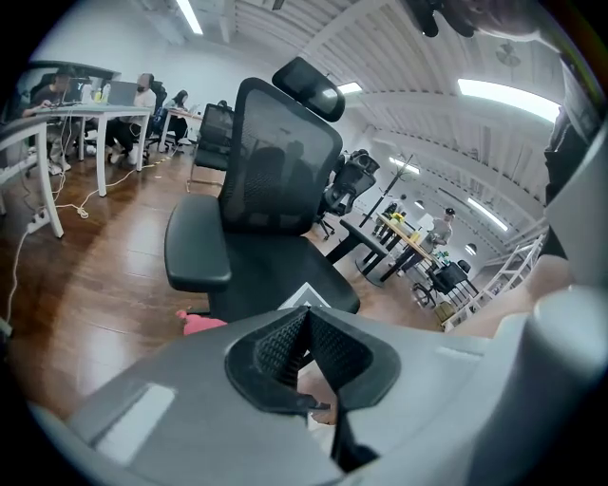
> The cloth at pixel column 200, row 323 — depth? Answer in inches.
Its depth is about 7.1in.
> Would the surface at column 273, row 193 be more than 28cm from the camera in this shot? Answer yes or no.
yes
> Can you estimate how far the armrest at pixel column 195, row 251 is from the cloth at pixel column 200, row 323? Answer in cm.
About 12.9cm apart.
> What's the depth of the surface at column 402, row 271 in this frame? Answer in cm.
The depth is 259.9cm.
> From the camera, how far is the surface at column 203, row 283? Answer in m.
It's about 0.128m away.
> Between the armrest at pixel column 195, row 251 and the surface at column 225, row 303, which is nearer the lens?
That would be the armrest at pixel column 195, row 251.
